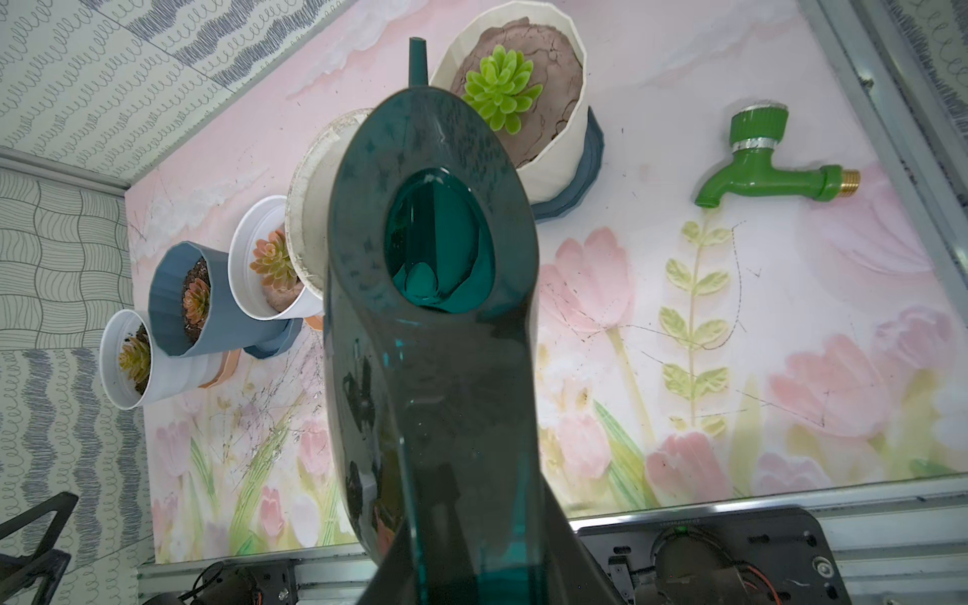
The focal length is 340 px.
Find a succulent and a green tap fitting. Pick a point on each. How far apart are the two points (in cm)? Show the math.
Succulent: pixel (499, 97), depth: about 26.9 cm
Green tap fitting: pixel (751, 177), depth: about 29.3 cm
Offset across the image: about 22.6 cm
Depth offset = 29.3 - 26.9 = 2.4 cm
Straight-line distance = sqrt(offset across the image^2 + depth offset^2) = sqrt(22.6^2 + 2.4^2) = 22.7 cm
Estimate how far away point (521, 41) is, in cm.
28.4
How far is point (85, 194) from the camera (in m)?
0.719
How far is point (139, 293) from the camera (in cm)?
69.1
